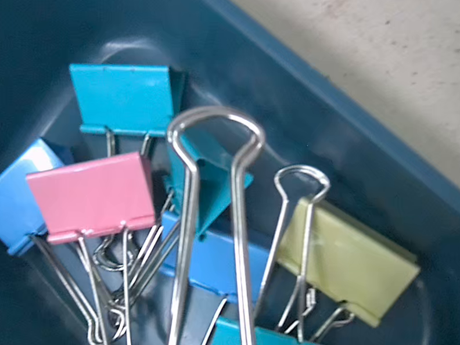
* **the teal binder clip near <130, 97> width estimate:** 3.2 cm
* **the teal binder clip near <130, 97> vs the yellow clip near <363, 269> closest:** The yellow clip
* **physical length of the pink clip near <92, 197>:** 5.1 cm
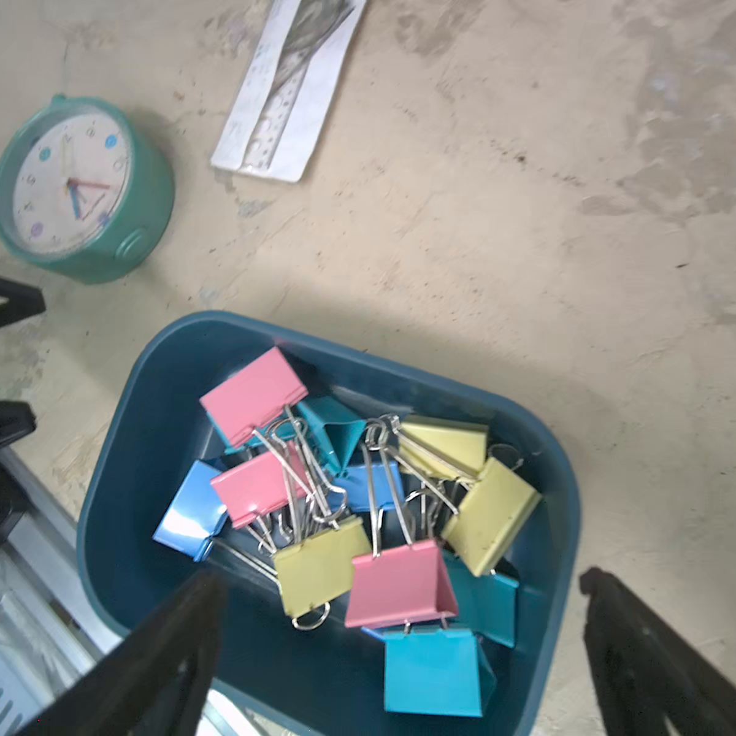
* **physical length of the yellow clip near <502, 499>:** 5.2 cm
